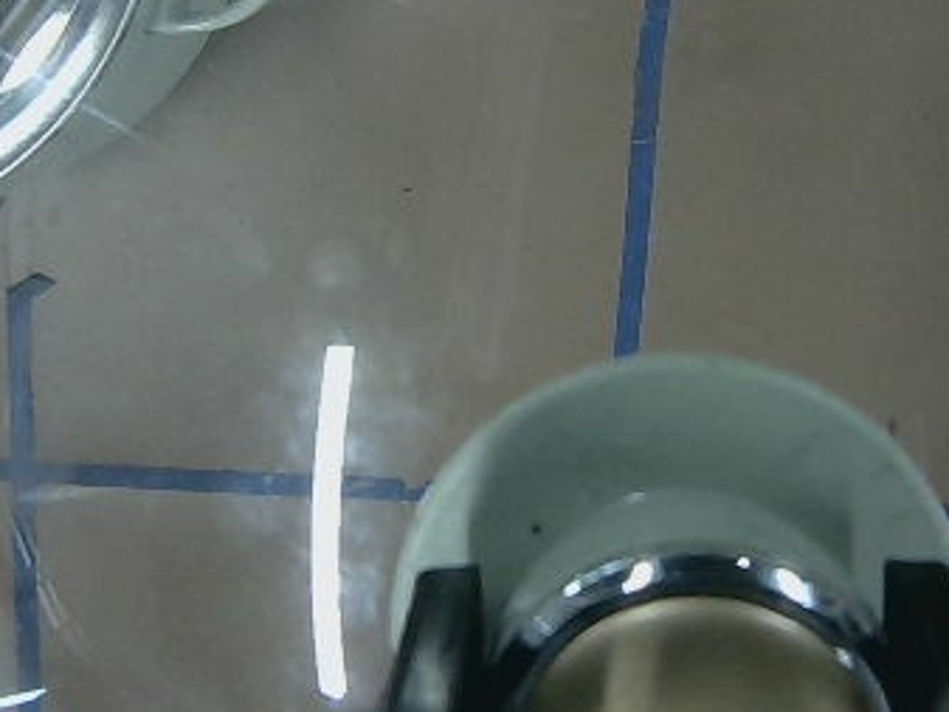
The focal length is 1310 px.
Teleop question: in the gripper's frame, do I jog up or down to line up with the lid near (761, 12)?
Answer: Up.
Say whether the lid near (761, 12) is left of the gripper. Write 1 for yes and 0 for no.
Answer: 0
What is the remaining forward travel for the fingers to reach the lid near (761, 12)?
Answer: 14.4 inches.
